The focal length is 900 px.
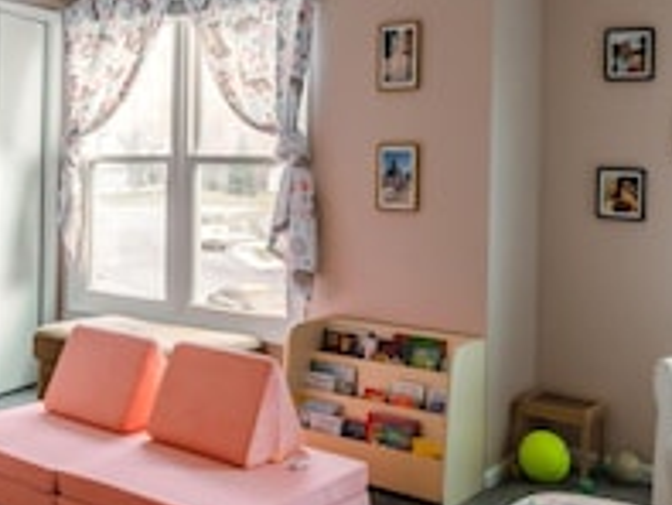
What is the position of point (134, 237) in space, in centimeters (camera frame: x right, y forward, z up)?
(-116, 495, 9)

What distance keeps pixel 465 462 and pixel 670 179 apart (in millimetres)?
1506

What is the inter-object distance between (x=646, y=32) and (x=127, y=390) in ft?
8.71

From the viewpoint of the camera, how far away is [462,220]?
12.7 feet

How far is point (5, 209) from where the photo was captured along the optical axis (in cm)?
478

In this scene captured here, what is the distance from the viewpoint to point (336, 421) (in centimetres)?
385

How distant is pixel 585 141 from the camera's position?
4.25 metres

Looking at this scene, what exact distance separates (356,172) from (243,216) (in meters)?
0.75

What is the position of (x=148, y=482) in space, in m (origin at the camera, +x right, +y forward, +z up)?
(-0.61, 2.83, -0.72)

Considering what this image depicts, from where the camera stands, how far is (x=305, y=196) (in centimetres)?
418

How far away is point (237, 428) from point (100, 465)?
47 centimetres

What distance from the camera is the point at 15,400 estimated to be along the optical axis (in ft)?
15.7

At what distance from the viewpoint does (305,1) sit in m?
4.13

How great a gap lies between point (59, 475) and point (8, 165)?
2.39m

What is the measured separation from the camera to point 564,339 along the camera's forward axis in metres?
4.34

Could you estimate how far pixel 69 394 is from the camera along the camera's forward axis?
3436 mm

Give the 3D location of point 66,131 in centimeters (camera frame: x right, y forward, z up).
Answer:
(-156, 496, 70)
